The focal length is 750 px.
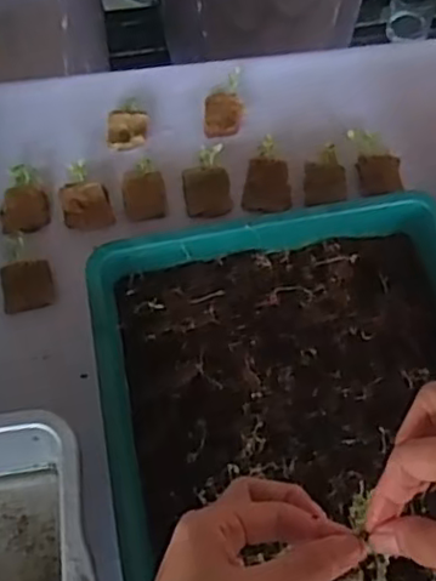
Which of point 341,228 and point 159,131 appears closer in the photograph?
point 341,228

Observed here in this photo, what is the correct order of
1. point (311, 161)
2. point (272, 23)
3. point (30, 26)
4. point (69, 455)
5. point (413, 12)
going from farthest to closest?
point (413, 12) → point (272, 23) → point (30, 26) → point (311, 161) → point (69, 455)

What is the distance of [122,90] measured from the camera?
0.651m

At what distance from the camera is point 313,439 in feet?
1.694

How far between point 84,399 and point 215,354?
98 mm

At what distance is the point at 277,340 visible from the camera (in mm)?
550

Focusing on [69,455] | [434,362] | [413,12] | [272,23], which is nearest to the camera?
[69,455]

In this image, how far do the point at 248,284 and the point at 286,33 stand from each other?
0.592 meters

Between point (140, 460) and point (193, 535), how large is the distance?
168 millimetres

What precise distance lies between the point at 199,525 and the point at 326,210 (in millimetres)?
273

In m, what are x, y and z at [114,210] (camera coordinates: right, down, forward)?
(-0.081, -0.064, 0.601)

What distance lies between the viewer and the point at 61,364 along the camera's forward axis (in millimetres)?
561

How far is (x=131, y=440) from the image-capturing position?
513mm

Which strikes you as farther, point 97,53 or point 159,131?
point 97,53

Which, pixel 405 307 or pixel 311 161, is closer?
pixel 405 307

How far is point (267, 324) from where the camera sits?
55.4cm

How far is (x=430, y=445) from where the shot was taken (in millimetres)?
323

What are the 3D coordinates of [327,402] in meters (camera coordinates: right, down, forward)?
(0.077, 0.078, 0.524)

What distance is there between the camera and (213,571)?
1.115ft

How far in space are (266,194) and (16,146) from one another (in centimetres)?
20.4

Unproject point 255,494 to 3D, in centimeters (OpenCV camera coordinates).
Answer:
(2.0, 10.6, 39.8)

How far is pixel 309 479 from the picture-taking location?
1.666ft

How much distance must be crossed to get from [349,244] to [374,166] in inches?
3.14
